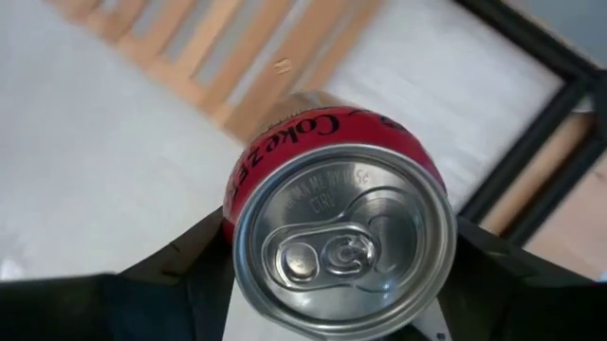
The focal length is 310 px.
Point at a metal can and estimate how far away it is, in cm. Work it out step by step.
Position in the image: (337, 213)
Opposite edges: (229, 222), (456, 222)
Apparent size = 456 - 229 = 227 px
Actual size: about 5.6 cm
Distance from the camera = focal length * actual size / apparent size = 310 * 5.6 / 227 = 7.6 cm
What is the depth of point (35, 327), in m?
0.038
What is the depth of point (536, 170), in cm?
34.8
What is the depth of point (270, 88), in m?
0.202
